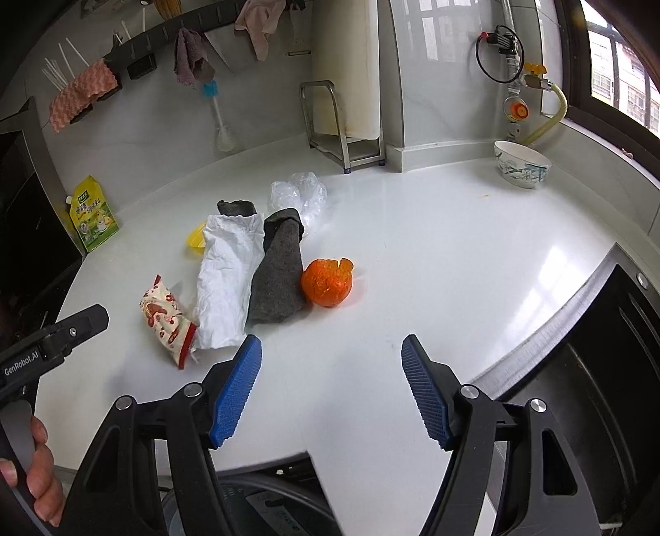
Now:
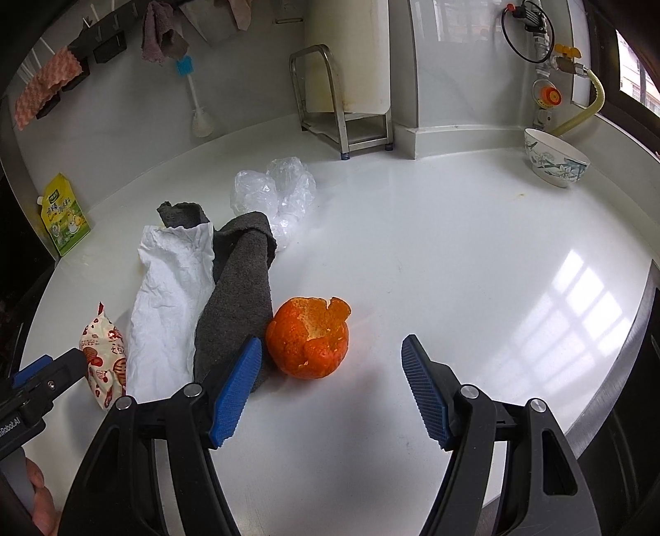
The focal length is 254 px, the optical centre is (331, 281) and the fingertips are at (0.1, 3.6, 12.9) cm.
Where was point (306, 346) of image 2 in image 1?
[328, 279]
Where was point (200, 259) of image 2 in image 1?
[253, 237]
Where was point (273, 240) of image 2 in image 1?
[302, 227]
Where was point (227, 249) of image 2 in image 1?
[273, 230]
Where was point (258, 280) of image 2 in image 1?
[294, 249]
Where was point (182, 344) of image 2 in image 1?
[239, 292]
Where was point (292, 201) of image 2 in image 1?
[311, 203]
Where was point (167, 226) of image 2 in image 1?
[228, 215]
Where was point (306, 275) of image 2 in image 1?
[322, 251]
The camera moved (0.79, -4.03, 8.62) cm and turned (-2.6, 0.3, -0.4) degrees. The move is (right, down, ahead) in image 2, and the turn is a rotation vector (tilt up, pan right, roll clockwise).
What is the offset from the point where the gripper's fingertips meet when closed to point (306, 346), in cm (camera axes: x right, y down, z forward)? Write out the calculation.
In image 1: (328, 279)
Lens distortion: small
Corrected for the turn = (328, 279) rotated by (2.6, -0.3, 0.4) degrees = (327, 267)
Shift in y = 267 - 346 = -79 px
Pixels from centre = 267 - 281 = -14 px
Depth = (focal length * move down - pixels from centre * move ahead) / shift = (254 * (-4.03) - (-14) * 8.62) / (-79) = (-1023.62 - (-120.68)) / (-79) = -902.94 / (-79) = 11.4 cm
Right of the camera = (x - centre x) * depth / focal length = (306 - 331) * 11.4 / 254 = -1.1 cm
Down from the camera = (y - centre y) * depth / focal length = (346 - 281) * 11.4 / 254 = 2.9 cm
From the fingertips = (right, down, depth) - fingertips = (-1.1, 2.9, 11.4) - (0.1, 3.6, 12.9) = (-1.2, -0.7, -1.5) cm
Between the fingers? maybe
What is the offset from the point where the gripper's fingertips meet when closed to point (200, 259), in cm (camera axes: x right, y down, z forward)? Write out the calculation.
In image 1: (253, 237)
Lens distortion: too large to triangulate
Estimated depth: about 14.9 cm
Right of the camera: about -8.5 cm
Down from the camera: about -1.4 cm
From the fingertips = (right, down, depth) - fingertips = (-8.5, -1.4, 14.9) - (0.1, 3.6, 12.9) = (-8.6, -5.0, 2.0) cm
Between the fingers? no
